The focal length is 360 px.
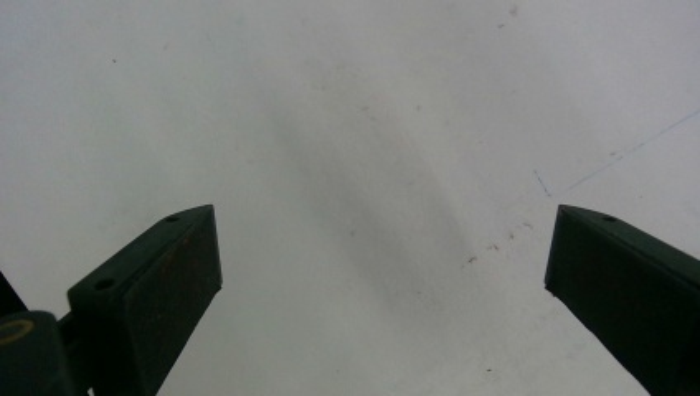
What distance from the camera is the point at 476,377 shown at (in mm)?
174

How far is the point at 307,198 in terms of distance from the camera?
17.0 centimetres

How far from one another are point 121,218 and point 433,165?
0.503 feet

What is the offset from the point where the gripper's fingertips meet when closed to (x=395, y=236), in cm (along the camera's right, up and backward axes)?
(1.3, -1.2, -5.7)

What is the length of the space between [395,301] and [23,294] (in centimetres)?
18.9

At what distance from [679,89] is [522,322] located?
123 millimetres

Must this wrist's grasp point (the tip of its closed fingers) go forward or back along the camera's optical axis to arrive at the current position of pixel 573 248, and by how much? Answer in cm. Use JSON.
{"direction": "back", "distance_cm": 2.7}

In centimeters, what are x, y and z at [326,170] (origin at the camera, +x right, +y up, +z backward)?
(-1.1, 1.2, -16.8)

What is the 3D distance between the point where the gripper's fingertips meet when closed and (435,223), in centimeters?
6.3

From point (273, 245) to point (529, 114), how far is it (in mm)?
132

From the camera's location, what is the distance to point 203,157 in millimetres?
171

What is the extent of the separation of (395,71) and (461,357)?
0.14 meters

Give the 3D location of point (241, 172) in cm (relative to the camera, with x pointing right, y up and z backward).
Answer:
(-5.1, 1.2, -17.0)

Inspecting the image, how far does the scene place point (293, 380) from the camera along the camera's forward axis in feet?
0.59

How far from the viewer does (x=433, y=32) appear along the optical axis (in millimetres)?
158

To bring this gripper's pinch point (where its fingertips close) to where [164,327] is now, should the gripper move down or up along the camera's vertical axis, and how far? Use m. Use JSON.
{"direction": "down", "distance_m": 0.018}

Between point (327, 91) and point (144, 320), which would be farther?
point (327, 91)

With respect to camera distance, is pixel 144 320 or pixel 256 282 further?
pixel 256 282

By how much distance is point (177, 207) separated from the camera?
174 millimetres

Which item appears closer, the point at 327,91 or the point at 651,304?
the point at 651,304

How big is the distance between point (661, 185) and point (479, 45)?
0.10 m

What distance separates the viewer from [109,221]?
0.578 feet

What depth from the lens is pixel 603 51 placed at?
15.5cm

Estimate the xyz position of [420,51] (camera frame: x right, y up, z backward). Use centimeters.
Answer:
(3.1, 6.5, -16.0)

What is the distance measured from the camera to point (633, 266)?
6.8 centimetres
